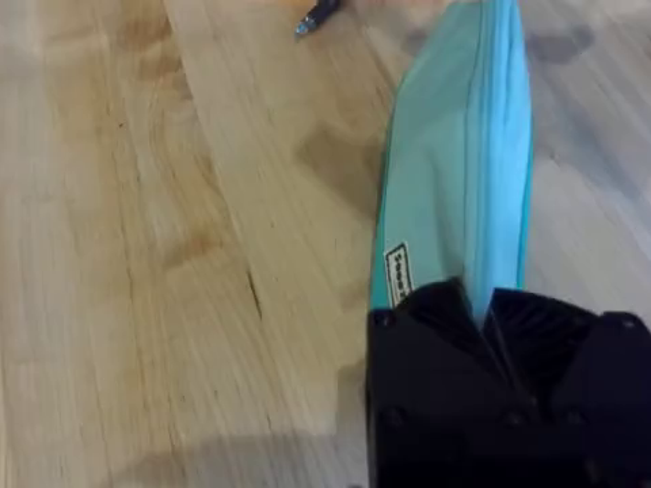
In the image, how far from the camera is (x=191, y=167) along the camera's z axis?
330mm

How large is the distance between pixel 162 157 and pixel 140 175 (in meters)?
0.018

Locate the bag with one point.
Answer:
(465, 176)

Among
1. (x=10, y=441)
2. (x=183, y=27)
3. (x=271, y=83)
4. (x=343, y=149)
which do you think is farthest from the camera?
(x=183, y=27)

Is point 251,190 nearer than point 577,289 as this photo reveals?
No

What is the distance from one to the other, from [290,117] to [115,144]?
0.118 metres

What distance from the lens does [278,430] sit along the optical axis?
25.8 cm

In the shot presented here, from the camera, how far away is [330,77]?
1.169ft

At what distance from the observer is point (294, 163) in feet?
1.072

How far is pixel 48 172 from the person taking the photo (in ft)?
1.097

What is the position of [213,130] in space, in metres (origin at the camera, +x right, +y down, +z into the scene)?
(-0.075, -0.077, 0.342)

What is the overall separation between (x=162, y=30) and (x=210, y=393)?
27.5 centimetres

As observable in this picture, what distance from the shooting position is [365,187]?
0.316m

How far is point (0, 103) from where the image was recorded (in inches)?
14.25

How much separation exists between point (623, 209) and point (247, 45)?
0.936ft

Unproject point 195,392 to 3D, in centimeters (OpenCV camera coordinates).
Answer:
(-6.9, 7.9, 26.9)

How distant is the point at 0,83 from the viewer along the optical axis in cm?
37.0

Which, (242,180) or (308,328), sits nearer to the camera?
(308,328)
